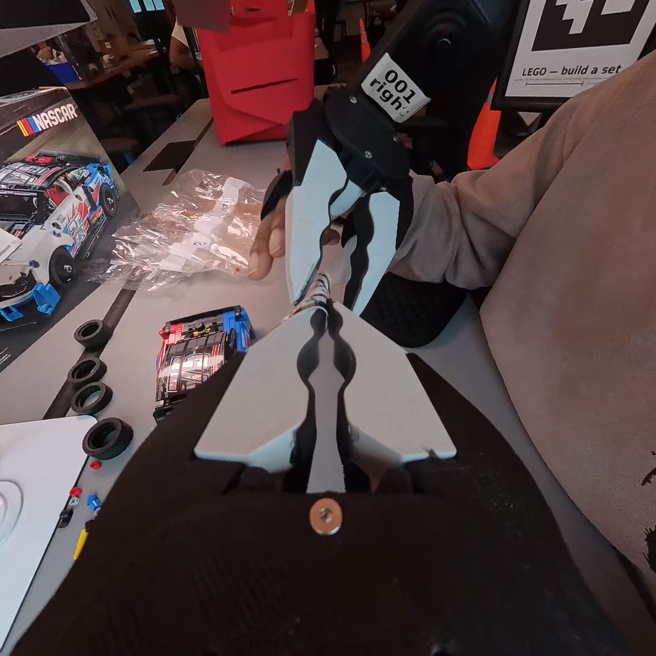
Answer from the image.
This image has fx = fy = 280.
From where this photo was taken, how far away is the shiny sticker near x=320, y=287? I need it in inches. Digits only.

5.8

Work out how far the shiny sticker near x=320, y=287 is from the grey table near x=270, y=294. I need it in inches. Digits only.

13.6

Please identify which of the red bag near x=259, y=71 and the partly built lego car near x=202, y=351 is nearest the camera.

partly built lego car

how far is it point x=87, y=424 to the red bag near x=259, y=71
I need it in inches. Digits only.

35.1

Distance of the grey table near x=270, y=294 from the lens? I need it in inches. Digits only.

18.8

Which of point x=459, y=263 and point x=626, y=489 is at the greater distance from the camera?

point x=459, y=263

How much distance separates the camera from point x=87, y=424? I need it in inches. Digits only.

13.5

What's the distance from my viewpoint to point x=79, y=355? I need it in inches. Digits only.

16.6

